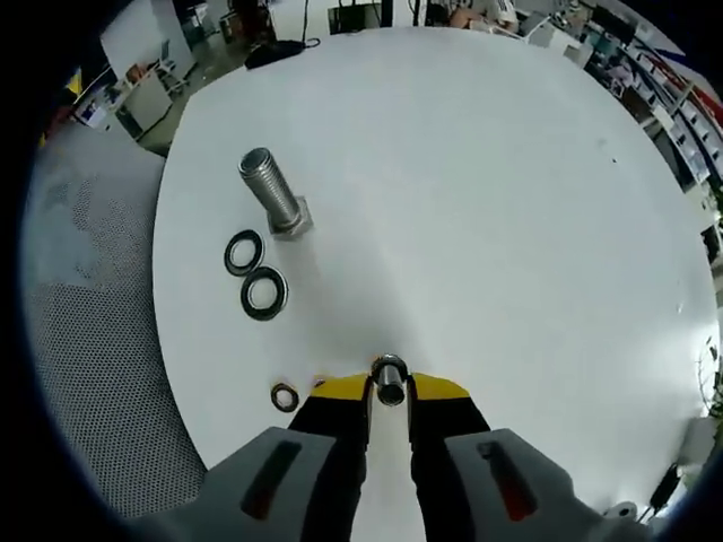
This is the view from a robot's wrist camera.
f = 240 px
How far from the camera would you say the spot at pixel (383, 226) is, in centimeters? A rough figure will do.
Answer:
16 centimeters
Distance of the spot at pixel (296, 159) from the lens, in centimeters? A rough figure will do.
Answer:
18 centimeters
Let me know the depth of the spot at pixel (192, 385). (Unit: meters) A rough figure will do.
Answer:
0.12 meters
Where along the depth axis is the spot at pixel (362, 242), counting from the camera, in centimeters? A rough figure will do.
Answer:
16 centimeters
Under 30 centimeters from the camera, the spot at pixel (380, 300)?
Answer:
yep
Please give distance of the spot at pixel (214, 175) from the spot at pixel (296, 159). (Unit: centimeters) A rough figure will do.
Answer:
9 centimeters
